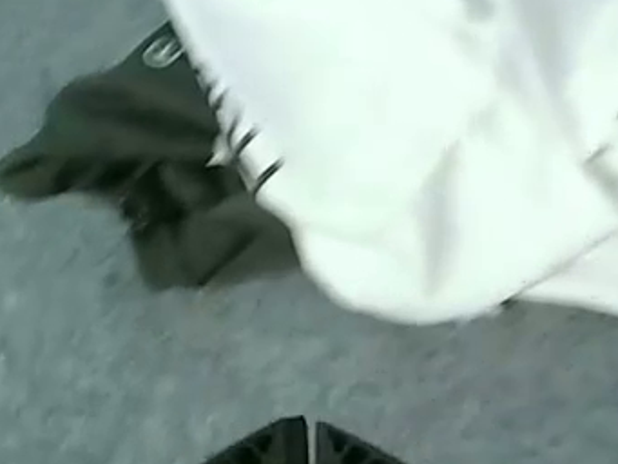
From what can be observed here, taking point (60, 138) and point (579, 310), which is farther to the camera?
point (60, 138)

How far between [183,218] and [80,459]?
4.26 inches

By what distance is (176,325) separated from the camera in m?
0.31

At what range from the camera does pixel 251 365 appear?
0.945ft

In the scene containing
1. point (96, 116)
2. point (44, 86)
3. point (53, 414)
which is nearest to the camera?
point (96, 116)

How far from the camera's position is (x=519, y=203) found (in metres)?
0.23

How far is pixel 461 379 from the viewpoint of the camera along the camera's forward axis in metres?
0.25

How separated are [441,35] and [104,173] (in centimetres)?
12.4

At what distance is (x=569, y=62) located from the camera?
0.23m

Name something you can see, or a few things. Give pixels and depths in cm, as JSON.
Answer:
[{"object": "white shirt", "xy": [559, 82], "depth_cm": 22.6}]

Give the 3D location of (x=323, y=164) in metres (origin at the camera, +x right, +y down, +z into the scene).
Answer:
(0.004, -0.020, 0.243)

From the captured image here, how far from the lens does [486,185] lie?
227mm

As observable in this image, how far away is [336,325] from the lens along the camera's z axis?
27.4 cm

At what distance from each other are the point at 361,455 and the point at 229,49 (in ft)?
0.56

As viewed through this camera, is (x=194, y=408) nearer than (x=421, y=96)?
No

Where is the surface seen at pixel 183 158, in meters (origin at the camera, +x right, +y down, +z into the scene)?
(-0.042, -0.024, 0.281)

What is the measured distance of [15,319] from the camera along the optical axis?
13.92 inches
